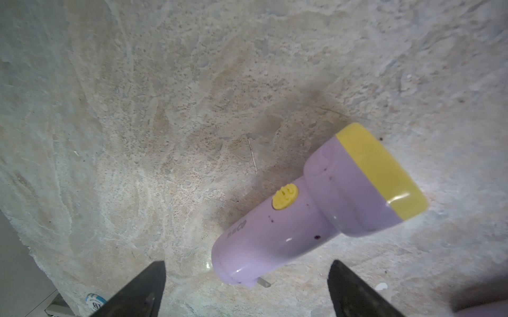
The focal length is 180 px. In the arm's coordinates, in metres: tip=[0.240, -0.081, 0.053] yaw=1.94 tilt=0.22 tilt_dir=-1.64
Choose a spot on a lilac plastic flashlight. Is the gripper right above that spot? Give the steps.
Lilac plastic flashlight: at (355, 194)
Spot straight below the gripper: (251, 247)
Offset right in the image ~ 0.047 m
Offset up in the image ~ 0.043 m
Image right, in the arm's axes = (cos(yaw), sin(yaw)) = (cos(1.94), sin(1.94)) = (-0.361, 0.933)
Image up, in the arm's axes = (-sin(yaw), cos(yaw)) = (-0.933, -0.361)
Move = offset right * image right + offset up * image up = 0.047 * (-0.361, 0.933) + 0.043 * (-0.933, -0.361) = (-0.057, 0.028) m
Goal = tip + move = (0.240, -0.081) + (-0.057, 0.028) = (0.183, -0.053) m
Length of the move = sqrt((-0.057)**2 + 0.028**2) = 0.064 m
Lined up (within 0.02 m)? 0.064 >= 0.02, so no
